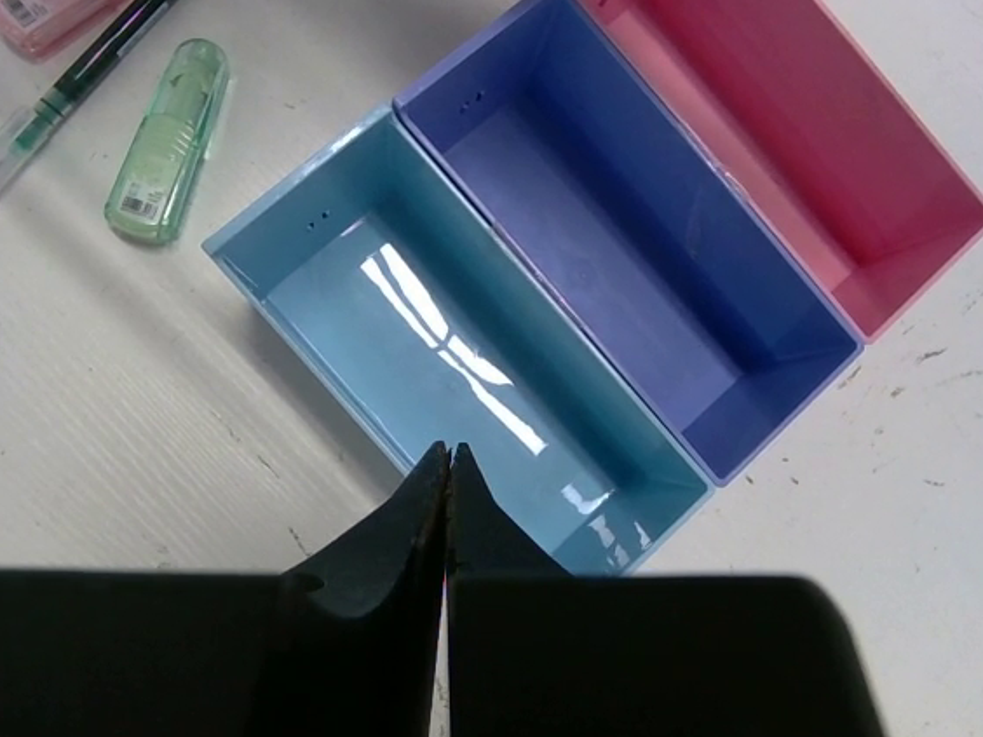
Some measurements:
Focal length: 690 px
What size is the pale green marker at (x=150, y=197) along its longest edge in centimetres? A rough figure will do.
9 centimetres
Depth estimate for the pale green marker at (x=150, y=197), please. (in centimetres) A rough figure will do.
27 centimetres
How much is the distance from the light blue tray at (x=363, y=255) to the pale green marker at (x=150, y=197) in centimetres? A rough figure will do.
8 centimetres
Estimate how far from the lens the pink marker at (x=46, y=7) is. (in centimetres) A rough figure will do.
26 centimetres
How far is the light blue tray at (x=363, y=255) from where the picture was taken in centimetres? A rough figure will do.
28 centimetres
